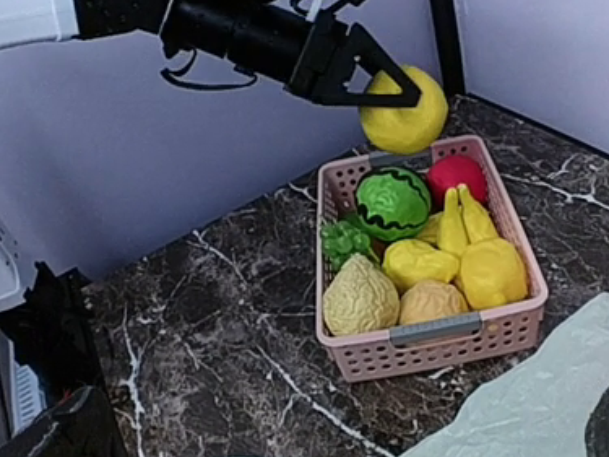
Prompt: Would you say the basket at (x=398, y=350) is left or right of the gripper?
Response: right

Prompt: What's the along-axis gap between the gripper tips and the basket at (x=398, y=350)? Use meters. Roughly is fine.
Response: 0.29

Prompt: How far must you still advance to be level with the yellow-green fruit at (x=361, y=300)? Use meters. Roughly is fine.
Response: 0.31

Prompt: how far left-right is the yellow-green fruit at (x=361, y=300) relative to the hand
Use meters. Roughly is fine. Positive means right.
Response: 0.01

